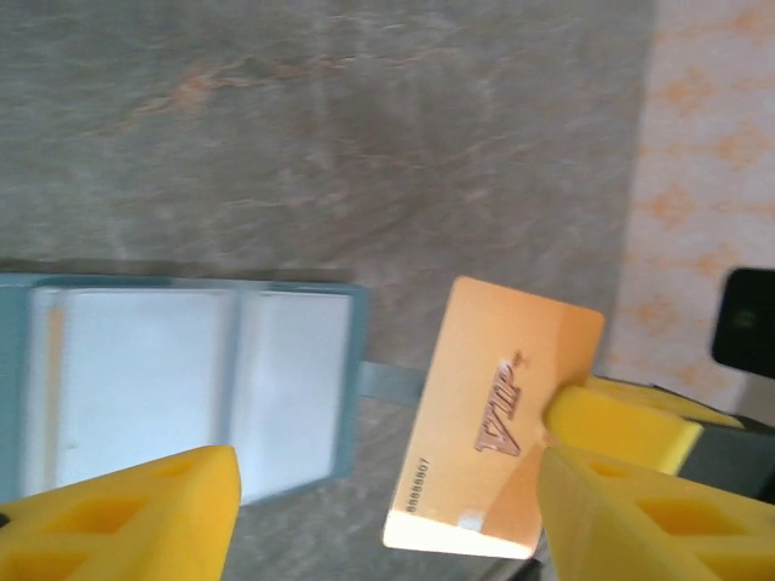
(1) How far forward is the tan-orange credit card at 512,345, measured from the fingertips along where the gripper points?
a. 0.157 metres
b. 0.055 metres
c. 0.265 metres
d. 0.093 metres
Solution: b
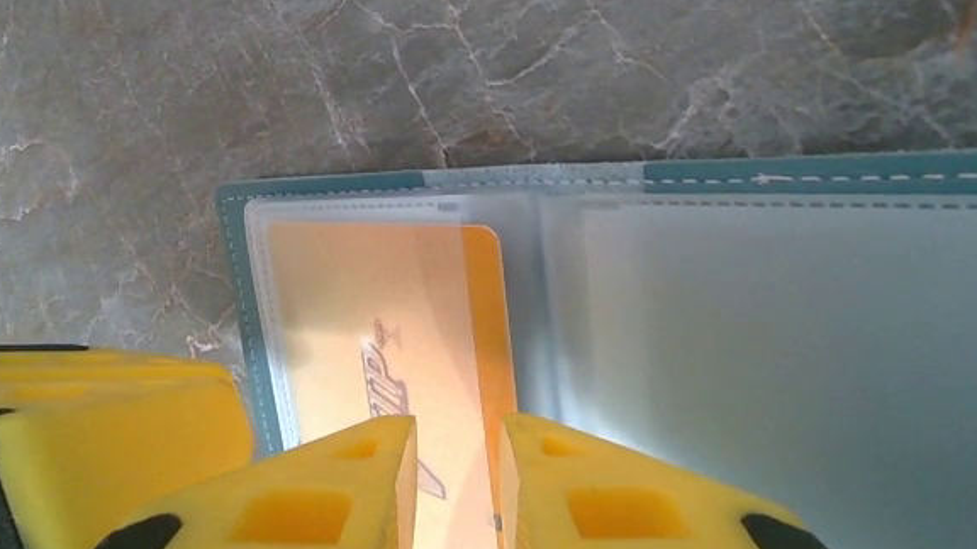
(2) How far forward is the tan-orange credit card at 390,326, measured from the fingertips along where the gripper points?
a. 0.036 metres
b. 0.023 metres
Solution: a
